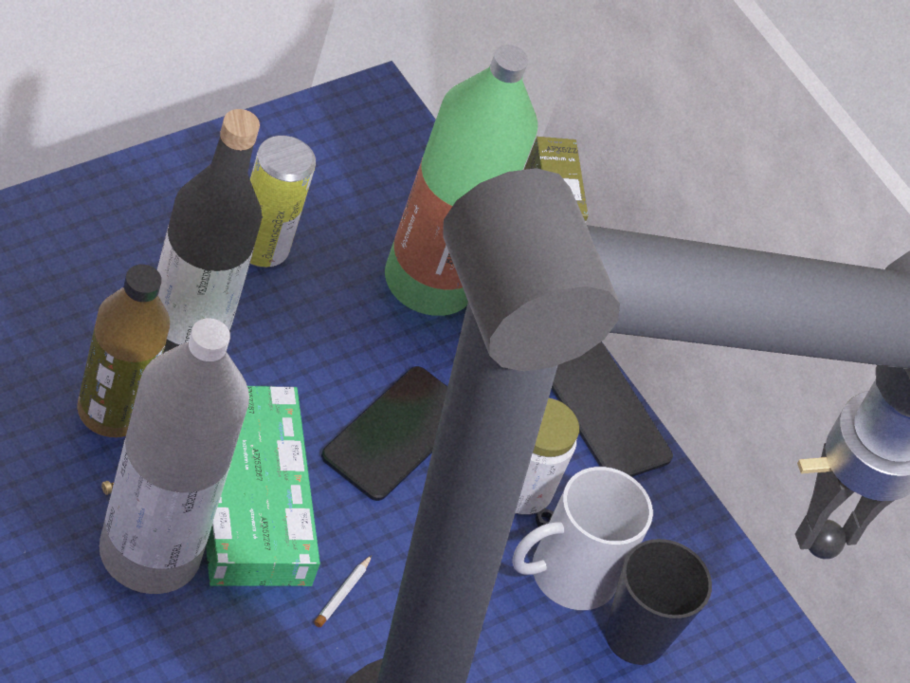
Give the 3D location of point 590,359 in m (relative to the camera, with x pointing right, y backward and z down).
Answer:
(0.126, -2.755, 0.017)

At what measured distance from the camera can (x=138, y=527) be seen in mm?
2431

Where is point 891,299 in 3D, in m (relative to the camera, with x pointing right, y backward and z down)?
(0.297, -2.009, -0.029)

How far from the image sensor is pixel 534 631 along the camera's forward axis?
256.9 centimetres

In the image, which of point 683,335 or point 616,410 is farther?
point 616,410

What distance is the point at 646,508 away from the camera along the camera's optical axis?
100.39 inches

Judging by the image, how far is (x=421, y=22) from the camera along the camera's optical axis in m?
3.943

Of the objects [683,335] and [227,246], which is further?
[227,246]

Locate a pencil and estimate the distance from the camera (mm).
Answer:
(341,593), 2537 mm

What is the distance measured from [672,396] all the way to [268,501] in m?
0.791

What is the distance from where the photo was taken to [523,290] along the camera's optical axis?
1801 millimetres

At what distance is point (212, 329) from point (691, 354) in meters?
0.978

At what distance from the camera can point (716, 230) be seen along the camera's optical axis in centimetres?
305.1

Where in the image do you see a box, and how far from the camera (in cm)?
(265, 500), 254.0 cm

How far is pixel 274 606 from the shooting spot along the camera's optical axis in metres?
2.522

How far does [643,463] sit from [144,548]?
1.635 ft

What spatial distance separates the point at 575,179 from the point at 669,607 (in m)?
0.391

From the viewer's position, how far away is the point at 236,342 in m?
2.681
